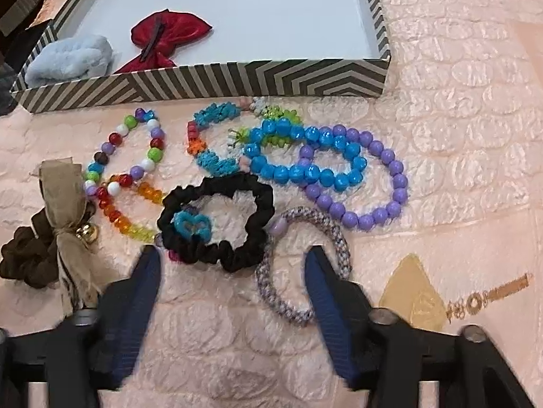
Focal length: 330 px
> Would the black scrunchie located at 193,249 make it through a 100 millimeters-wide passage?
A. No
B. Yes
B.
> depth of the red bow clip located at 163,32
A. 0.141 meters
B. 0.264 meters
B.
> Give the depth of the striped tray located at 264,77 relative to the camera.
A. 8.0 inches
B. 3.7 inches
A.
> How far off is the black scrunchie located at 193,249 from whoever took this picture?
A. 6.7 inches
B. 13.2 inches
A.
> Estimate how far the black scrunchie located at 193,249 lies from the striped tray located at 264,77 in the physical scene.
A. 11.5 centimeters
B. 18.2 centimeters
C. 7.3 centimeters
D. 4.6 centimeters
A.
